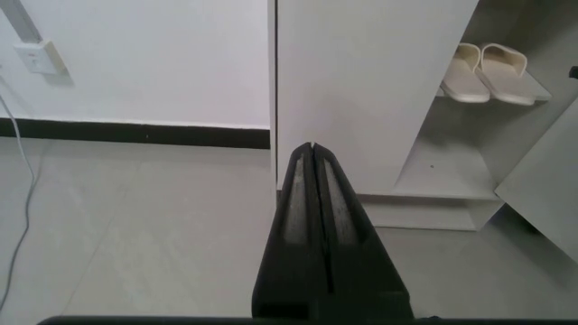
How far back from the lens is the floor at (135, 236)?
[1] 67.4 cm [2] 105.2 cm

1

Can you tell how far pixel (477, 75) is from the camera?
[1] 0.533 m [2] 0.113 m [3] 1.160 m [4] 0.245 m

1

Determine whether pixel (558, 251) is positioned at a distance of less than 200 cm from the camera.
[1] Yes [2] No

1

